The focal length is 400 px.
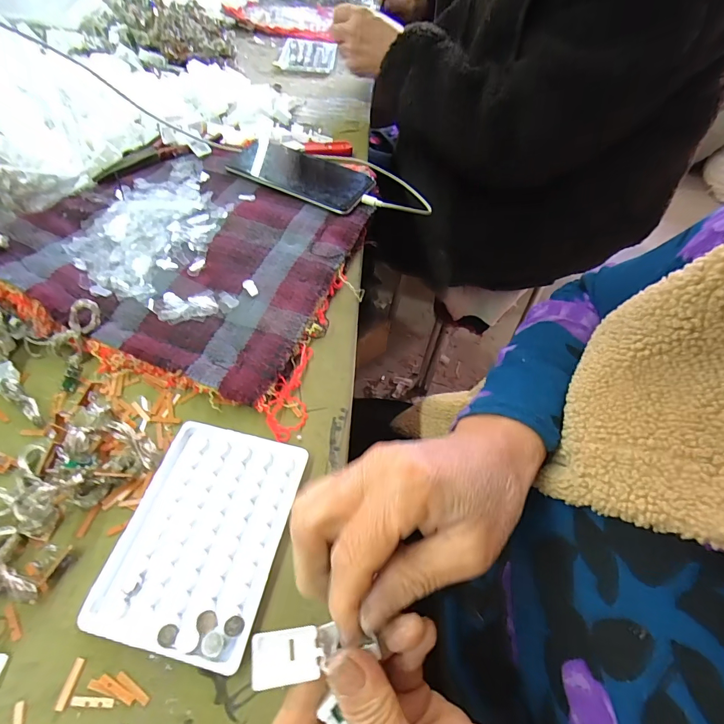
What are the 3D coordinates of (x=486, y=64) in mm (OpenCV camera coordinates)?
(162, -388, 528)

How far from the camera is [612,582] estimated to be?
0.668 ft

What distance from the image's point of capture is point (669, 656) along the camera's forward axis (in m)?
0.179

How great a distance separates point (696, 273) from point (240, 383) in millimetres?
278

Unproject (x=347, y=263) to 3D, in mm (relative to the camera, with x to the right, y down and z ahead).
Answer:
(-15, -100, 409)

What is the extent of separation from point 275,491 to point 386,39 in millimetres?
616

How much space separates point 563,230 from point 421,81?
332 millimetres

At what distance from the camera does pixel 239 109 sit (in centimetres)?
56.3

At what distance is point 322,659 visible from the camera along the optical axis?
0.176 meters

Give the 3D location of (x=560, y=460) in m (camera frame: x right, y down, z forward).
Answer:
(0.115, 0.057, 0.235)

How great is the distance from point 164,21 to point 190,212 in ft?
1.504

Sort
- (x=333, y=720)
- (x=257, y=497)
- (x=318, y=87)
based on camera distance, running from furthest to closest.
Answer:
(x=318, y=87) > (x=257, y=497) > (x=333, y=720)

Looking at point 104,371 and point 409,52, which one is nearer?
point 104,371

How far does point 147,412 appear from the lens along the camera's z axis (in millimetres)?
305

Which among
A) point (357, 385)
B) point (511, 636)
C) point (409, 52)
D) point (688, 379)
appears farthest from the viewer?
point (357, 385)

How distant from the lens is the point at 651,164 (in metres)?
0.595

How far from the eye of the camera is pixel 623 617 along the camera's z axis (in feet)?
0.644

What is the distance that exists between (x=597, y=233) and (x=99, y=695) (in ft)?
2.700

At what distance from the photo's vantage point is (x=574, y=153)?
547mm

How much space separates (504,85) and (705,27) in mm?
206

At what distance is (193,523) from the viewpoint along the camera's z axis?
0.259m

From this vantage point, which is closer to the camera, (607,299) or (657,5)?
(607,299)

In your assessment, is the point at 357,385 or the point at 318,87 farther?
the point at 357,385
